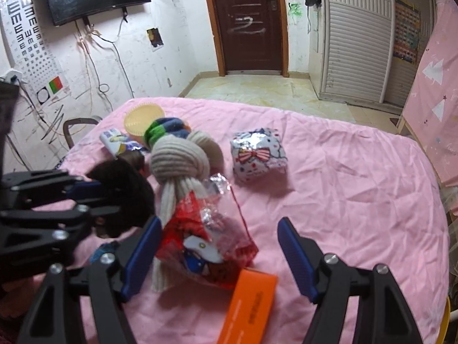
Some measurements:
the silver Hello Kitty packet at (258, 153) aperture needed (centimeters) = 5.0
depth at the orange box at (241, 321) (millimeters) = 88
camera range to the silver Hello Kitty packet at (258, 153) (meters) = 0.173
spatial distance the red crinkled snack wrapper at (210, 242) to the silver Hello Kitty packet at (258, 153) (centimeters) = 9.5
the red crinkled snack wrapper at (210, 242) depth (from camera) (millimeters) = 111
